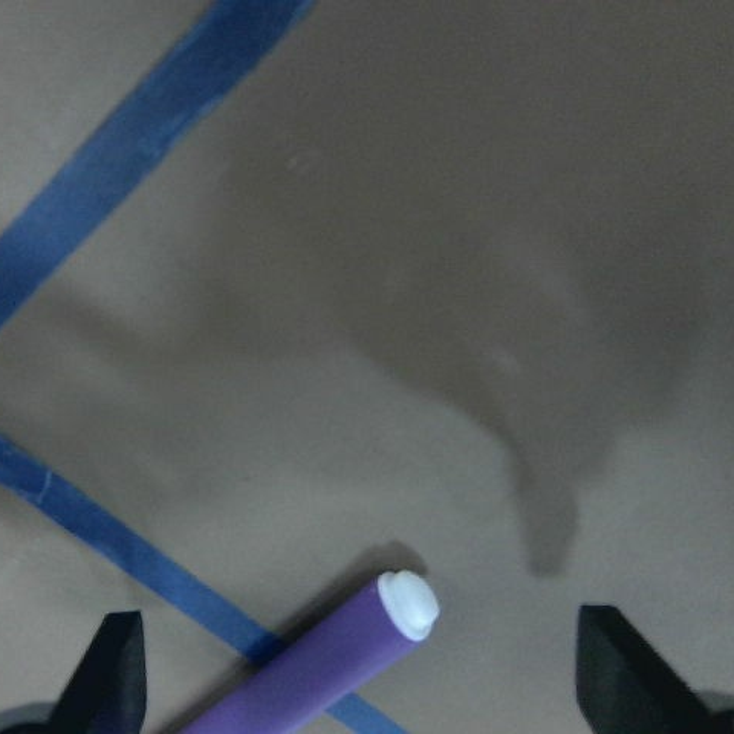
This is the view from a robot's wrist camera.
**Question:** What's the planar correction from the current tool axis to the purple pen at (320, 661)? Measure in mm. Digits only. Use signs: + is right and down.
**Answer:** [-8, 5]

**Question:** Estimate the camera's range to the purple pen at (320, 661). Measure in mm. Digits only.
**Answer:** 153

